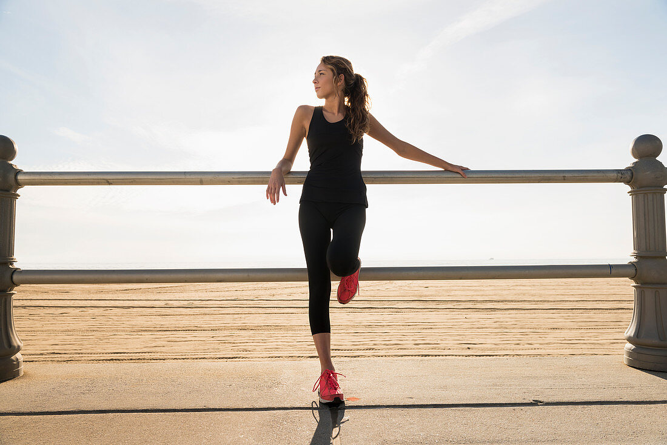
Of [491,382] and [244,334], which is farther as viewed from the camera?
[244,334]

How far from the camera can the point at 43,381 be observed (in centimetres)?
219

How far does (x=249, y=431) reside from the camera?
156 cm

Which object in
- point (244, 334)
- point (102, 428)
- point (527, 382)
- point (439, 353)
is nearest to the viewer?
point (102, 428)

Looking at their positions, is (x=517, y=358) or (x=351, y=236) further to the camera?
(x=517, y=358)

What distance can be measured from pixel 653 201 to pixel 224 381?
2601 mm

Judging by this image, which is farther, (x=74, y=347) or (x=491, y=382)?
(x=74, y=347)

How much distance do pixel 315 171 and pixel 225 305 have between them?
189 inches

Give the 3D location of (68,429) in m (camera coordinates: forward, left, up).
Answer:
(1.60, 0.99, -0.77)

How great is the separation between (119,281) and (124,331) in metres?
2.63

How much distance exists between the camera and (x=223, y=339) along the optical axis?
397 centimetres

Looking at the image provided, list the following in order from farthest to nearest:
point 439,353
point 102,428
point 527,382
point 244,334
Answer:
point 244,334 → point 439,353 → point 527,382 → point 102,428

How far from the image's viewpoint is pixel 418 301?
277 inches

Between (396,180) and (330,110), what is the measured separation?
600mm

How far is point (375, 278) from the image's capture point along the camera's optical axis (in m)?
2.23

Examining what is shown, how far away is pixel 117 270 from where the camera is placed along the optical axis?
89.8 inches

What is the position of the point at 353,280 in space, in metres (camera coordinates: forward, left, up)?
(2.20, -0.10, -0.30)

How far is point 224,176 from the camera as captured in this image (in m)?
2.32

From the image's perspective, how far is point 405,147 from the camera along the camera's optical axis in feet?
8.38

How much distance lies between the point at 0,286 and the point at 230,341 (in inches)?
76.1

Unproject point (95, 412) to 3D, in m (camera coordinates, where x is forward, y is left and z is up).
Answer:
(1.77, 0.98, -0.78)

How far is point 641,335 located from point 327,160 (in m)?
2.01

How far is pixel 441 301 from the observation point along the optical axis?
23.5ft
